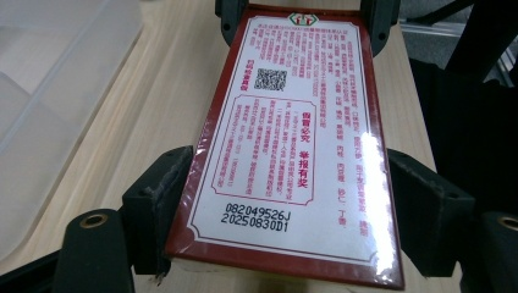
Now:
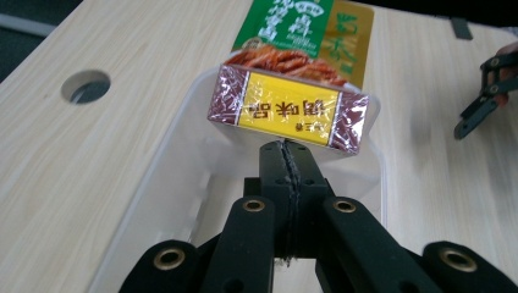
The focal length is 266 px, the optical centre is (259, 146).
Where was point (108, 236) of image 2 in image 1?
out of view
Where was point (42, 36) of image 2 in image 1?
out of view
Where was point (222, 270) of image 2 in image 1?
on the gripper
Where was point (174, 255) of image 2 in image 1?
on the gripper
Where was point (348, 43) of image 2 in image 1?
out of view
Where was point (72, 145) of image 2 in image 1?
out of view
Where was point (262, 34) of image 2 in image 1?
out of view
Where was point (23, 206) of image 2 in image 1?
out of view
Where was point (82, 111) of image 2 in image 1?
out of view
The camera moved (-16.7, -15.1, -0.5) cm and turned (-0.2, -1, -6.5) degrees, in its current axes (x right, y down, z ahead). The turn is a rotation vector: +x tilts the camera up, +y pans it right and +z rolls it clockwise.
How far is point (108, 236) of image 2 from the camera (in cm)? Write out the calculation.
Same point in image 1: out of view, so can't triangulate
Depth ≈ 21.1 cm
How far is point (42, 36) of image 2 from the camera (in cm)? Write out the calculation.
Same point in image 1: out of view, so can't triangulate
Depth ≈ 132.8 cm
